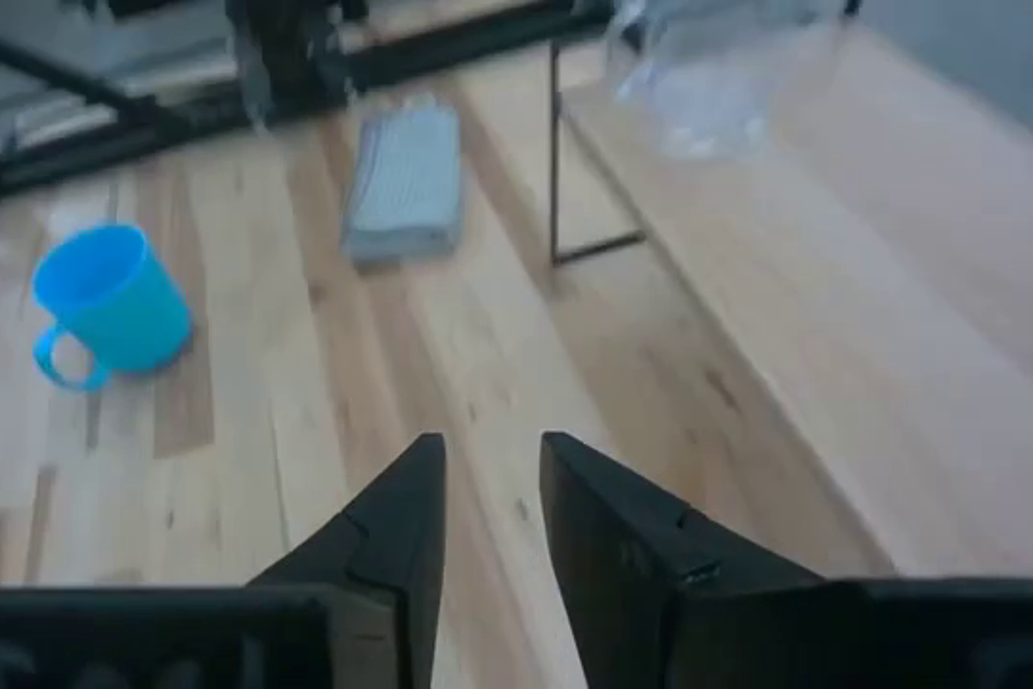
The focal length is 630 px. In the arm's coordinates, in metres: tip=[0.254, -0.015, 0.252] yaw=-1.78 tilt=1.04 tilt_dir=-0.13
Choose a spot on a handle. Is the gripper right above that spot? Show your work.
Handle: pixel (44, 343)
Where the gripper would land: below the image
Offset right in the image ≈ -0.306 m
Offset up in the image ≈ 0.215 m
Image right, in the arm's axes = (cos(yaw), sin(yaw)) = (cos(-1.78), sin(-1.78)) = (-0.208, -0.978)
Image up, in the arm's axes = (-sin(yaw), cos(yaw)) = (0.978, -0.208)
Move = offset right × image right + offset up × image up = -0.306 × (-0.208, -0.978) + 0.215 × (0.978, -0.208) = (0.274, 0.255) m
Goal = tip + move = (0.254, -0.015) + (0.274, 0.255) = (0.528, 0.240) m
Distance to move = √(0.274² + 0.255²) = 0.374 m
Lined up (within 0.02 m)? 0.374 ≥ 0.02, so no
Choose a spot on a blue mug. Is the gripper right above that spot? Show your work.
Blue mug: pixel (121, 314)
Where the gripper would land: below the image
Offset right in the image ≈ -0.259 m
Offset up in the image ≈ 0.239 m
Image right, in the arm's axes = (cos(yaw), sin(yaw)) = (cos(-1.78), sin(-1.78)) = (-0.208, -0.978)
Image up, in the arm's axes = (-sin(yaw), cos(yaw)) = (0.978, -0.208)
Move = offset right × image right + offset up × image up = -0.259 × (-0.208, -0.978) + 0.239 × (0.978, -0.208) = (0.288, 0.204) m
Goal = tip + move = (0.254, -0.015) + (0.288, 0.204) = (0.542, 0.189) m
Distance to move = √(0.288² + 0.204²) = 0.353 m
Lined up (within 0.02 m)? 0.353 ≥ 0.02, so no
